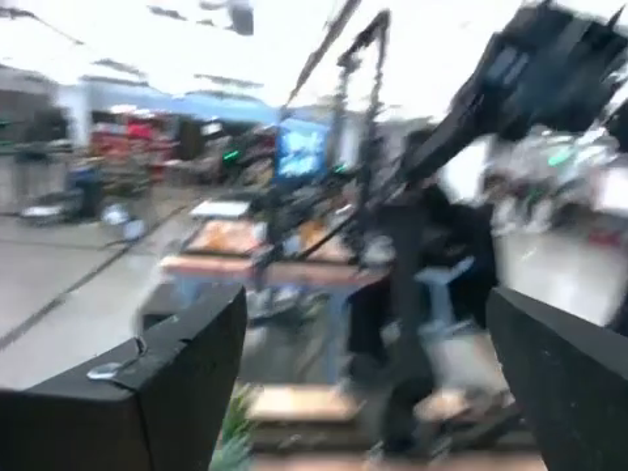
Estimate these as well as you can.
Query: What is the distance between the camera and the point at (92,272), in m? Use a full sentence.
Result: The distance between the lens and the point at (92,272) is 3.85 metres.
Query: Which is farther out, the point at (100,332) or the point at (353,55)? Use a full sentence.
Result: Of the point at (100,332) and the point at (353,55), the one with the larger depth is the point at (100,332).
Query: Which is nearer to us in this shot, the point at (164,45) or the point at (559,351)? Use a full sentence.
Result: Comparing the point at (164,45) and the point at (559,351), the smaller distance from the camera belongs to the point at (559,351).
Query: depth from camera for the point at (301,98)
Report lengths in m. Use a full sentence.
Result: The depth at the point at (301,98) is 4.63 metres.
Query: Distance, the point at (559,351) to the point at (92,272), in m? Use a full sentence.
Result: The real-world distance between the point at (559,351) and the point at (92,272) is approximately 4.30 metres.
